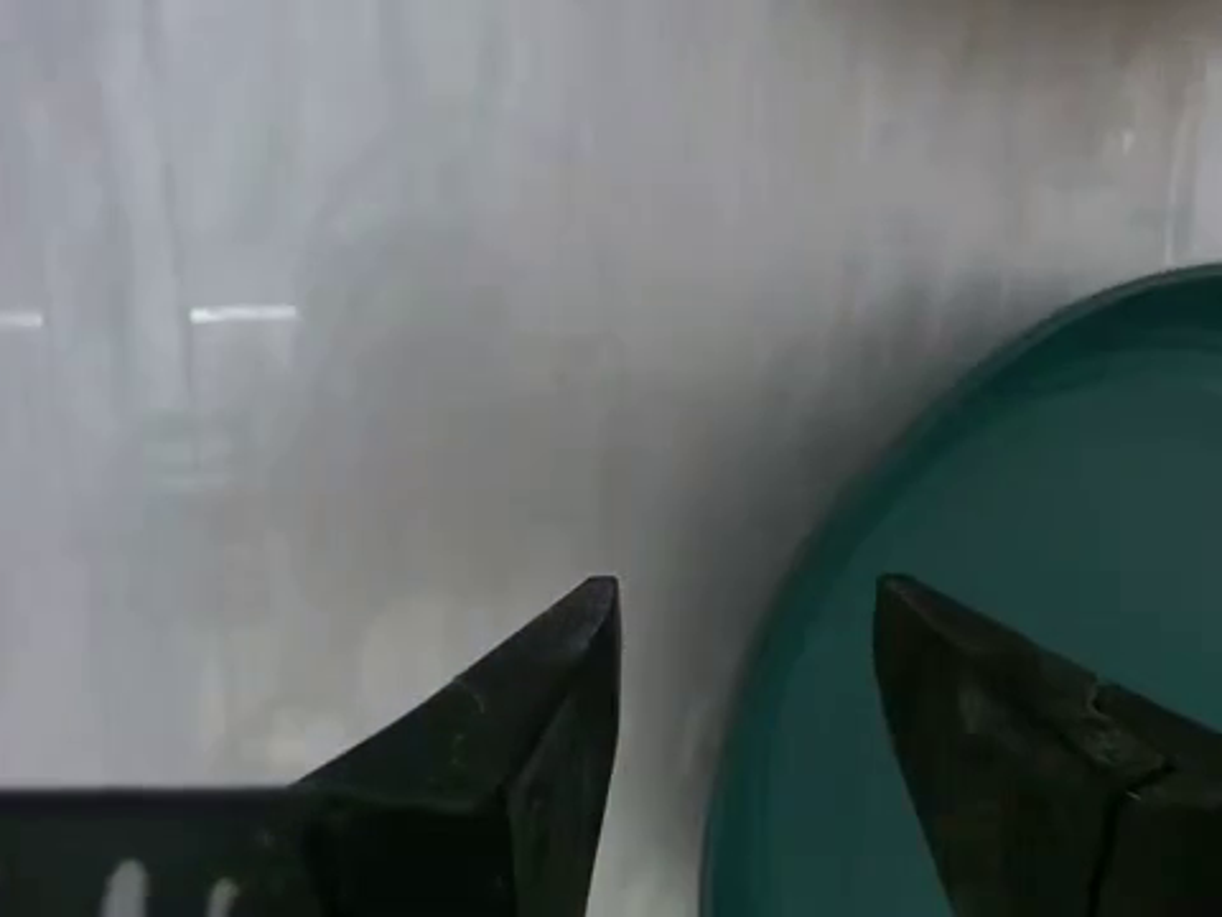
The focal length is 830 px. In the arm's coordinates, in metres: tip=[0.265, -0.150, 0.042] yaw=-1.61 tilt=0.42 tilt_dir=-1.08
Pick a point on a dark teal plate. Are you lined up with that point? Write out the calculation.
Dark teal plate: pixel (1185, 492)
Where the gripper would land: (637, 531)
Error right in the image ≈ 0.131 m
Error up in the image ≈ 0.001 m
Image right, in the arm's axes = (cos(yaw), sin(yaw)) = (cos(-1.61), sin(-1.61)) = (-0.039, -0.999)
Image up, in the arm's axes = (-sin(yaw), cos(yaw)) = (0.999, -0.039)
Move = error right · image right + error up · image up = 0.131 · (-0.039, -0.999) + 0.001 · (0.999, -0.039) = (-0.004, -0.131) m
New position = tip + move = (0.265, -0.150) + (-0.004, -0.131) = (0.261, -0.281) m
Distance to move = √((-0.004)² + (-0.131)²) = 0.131 m
Lined up (within 0.02 m)? 0.131 ≥ 0.02, so no
